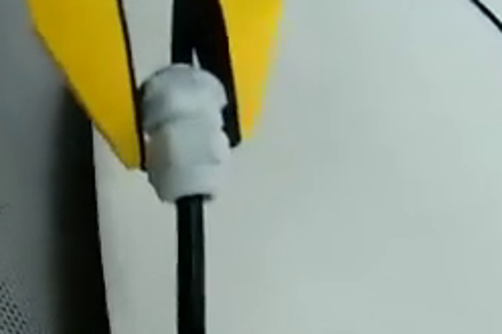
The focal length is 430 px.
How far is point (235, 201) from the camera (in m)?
0.23
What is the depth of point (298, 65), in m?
0.29
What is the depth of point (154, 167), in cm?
10.7
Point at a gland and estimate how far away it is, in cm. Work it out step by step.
Pixel: (185, 136)
Edges: (145, 135), (224, 129)
Size in the image = sqrt((224 - 145)^2 + (135 - 129)^2) = 79 px
Physical size ≈ 2.0 cm
Distance from the camera = focal length * physical size / size in the image = 430 * 2.0 / 79 = 10.9 cm
